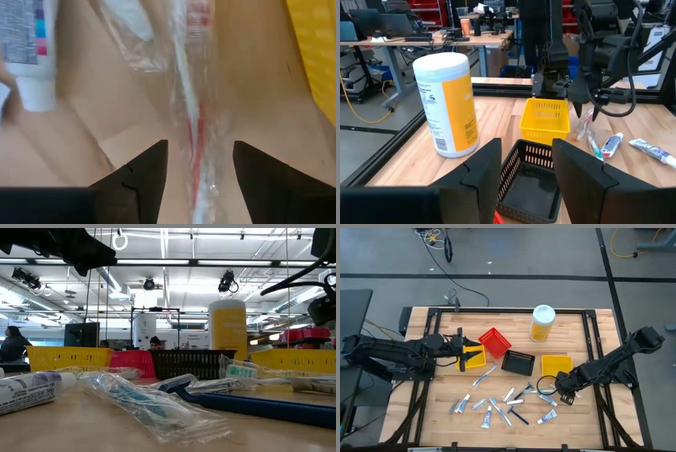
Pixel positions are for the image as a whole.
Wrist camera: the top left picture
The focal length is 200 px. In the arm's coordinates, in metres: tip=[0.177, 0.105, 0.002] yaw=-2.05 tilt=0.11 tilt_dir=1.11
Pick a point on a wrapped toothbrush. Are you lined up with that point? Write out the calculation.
Wrapped toothbrush: pixel (196, 134)
Where the gripper would land: (206, 134)
Gap right in the image: about -0.006 m
Gap up in the image: about 0.000 m
Image right, in the arm's axes = (cos(yaw), sin(yaw)) = (cos(-2.05), sin(-2.05)) = (-0.461, -0.887)
Image up, in the arm's axes = (-sin(yaw), cos(yaw)) = (0.887, -0.461)
Move = gap right * image right + gap up * image up = -0.006 * (-0.461, -0.887) + 0.000 * (0.887, -0.461) = (0.003, 0.005) m
Target = tip + move = (0.177, 0.105) + (0.003, 0.005) = (0.180, 0.110) m
Distance to move = sqrt(0.003^2 + 0.005^2) = 0.006 m
Lined up (within 0.02 m)? 0.006 < 0.02, so yes
